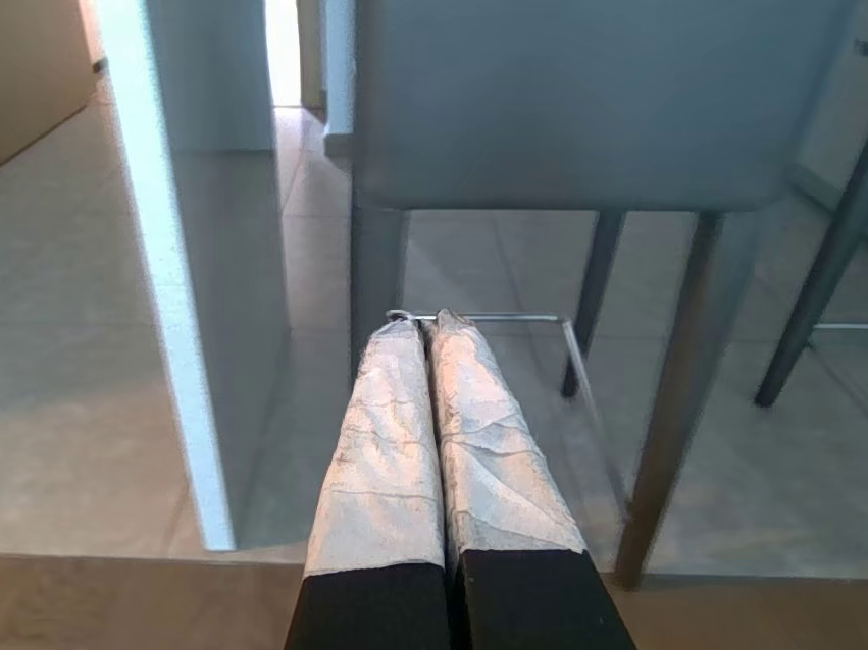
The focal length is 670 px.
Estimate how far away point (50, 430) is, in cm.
116.9
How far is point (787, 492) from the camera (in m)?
1.068
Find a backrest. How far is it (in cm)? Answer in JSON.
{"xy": [542, 103], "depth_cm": 54.2}
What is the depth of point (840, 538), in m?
0.994
